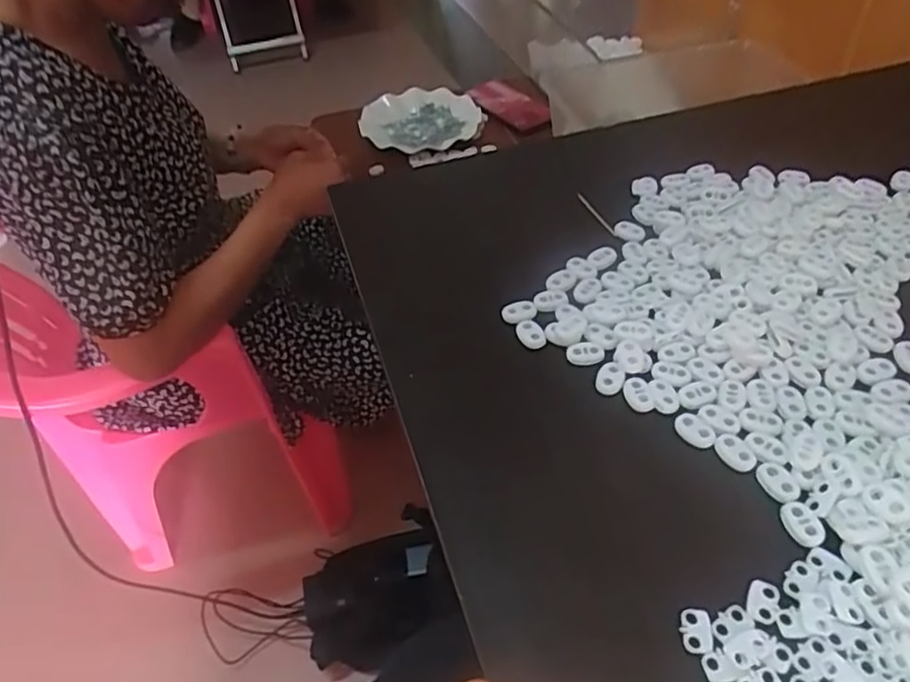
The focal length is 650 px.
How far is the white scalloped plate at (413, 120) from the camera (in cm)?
103.7
